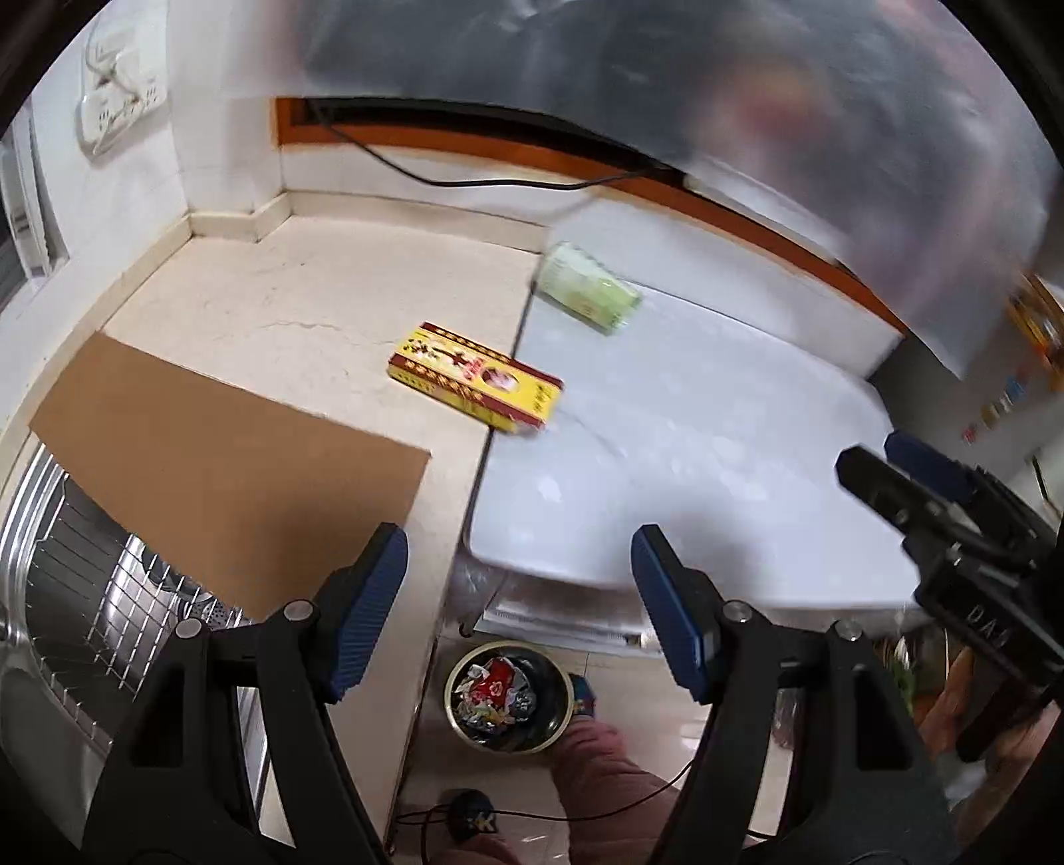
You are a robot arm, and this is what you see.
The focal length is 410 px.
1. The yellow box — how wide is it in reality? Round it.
Just about 7 cm.
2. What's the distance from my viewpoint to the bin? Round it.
It's 86 cm away.
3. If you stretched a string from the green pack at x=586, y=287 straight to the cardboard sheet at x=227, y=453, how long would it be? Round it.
I'd say 42 cm.
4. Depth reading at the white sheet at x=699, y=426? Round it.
The camera is 43 cm from the white sheet at x=699, y=426.
